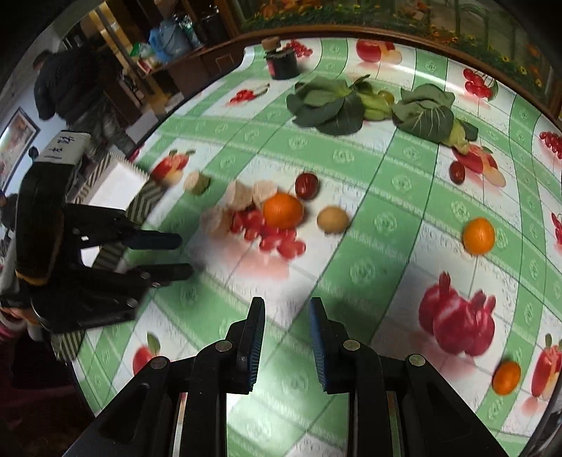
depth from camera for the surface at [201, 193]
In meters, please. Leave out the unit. 0.238
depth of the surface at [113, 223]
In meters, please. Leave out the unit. 0.150
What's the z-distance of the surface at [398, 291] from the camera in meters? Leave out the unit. 0.151
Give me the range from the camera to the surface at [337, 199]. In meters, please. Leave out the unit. 0.193
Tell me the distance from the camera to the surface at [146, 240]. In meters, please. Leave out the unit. 0.173
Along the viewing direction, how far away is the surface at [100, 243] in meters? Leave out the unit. 0.144
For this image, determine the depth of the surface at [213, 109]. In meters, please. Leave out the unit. 0.327
